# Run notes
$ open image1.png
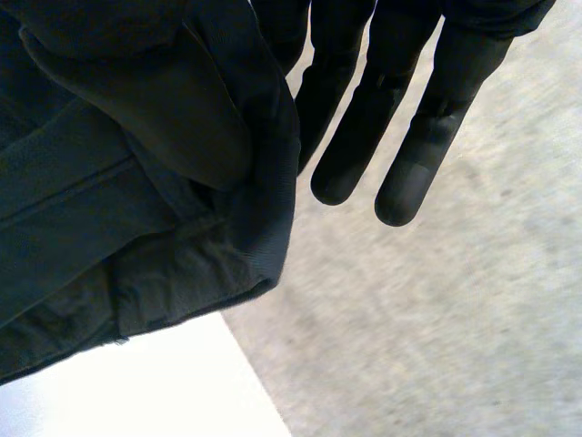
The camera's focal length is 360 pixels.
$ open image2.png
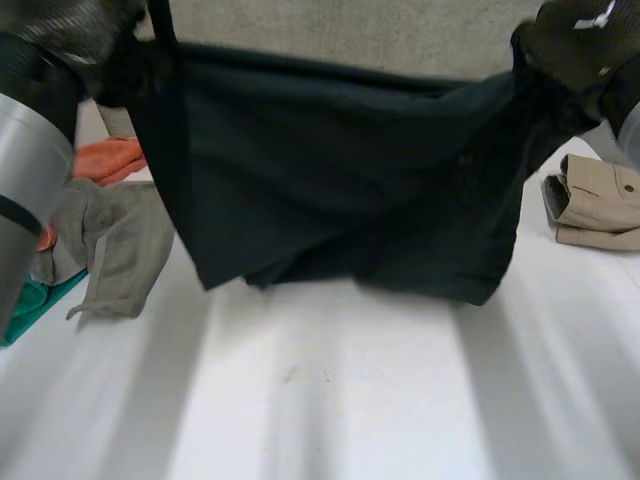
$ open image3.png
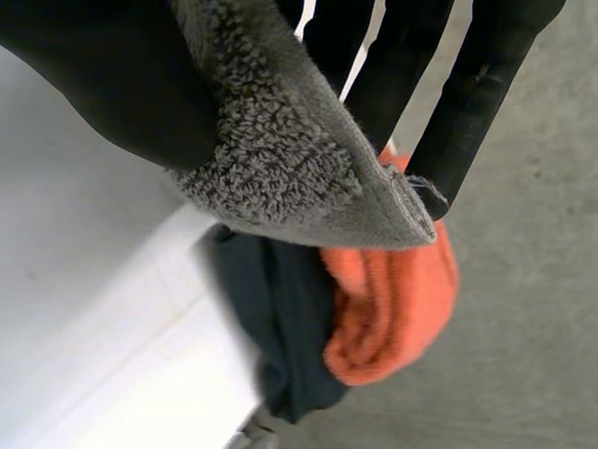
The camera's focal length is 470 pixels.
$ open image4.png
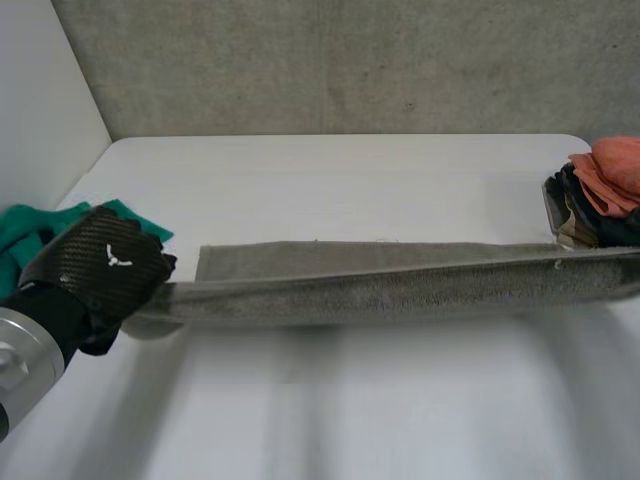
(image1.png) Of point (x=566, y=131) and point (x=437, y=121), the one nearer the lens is point (x=437, y=121).
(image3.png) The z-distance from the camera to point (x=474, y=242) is 819 millimetres.
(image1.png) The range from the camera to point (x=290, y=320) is 723 millimetres.
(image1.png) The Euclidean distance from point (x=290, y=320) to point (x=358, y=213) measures 253 millimetres.
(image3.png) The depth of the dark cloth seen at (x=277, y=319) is 395 millimetres.
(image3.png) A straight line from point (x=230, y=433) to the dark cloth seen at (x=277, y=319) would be 114 millimetres long.
